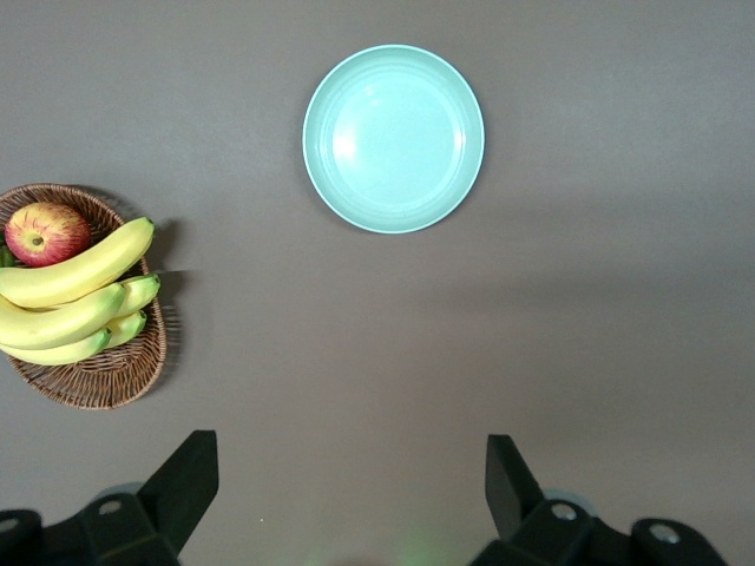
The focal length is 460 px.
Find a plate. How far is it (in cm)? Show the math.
Position in the image: (394, 136)
Edges: (393, 45), (393, 232)
Span in pixels = 232 - 45 = 187 px
True span ≈ 19.9 cm
Depth = focal length * true span / span in pixels = 460 * 19.9 / 187 = 49.0 cm
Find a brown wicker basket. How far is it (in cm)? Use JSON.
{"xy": [116, 376], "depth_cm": 57.9}
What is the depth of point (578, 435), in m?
0.613
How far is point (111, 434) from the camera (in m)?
0.616
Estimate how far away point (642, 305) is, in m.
0.569
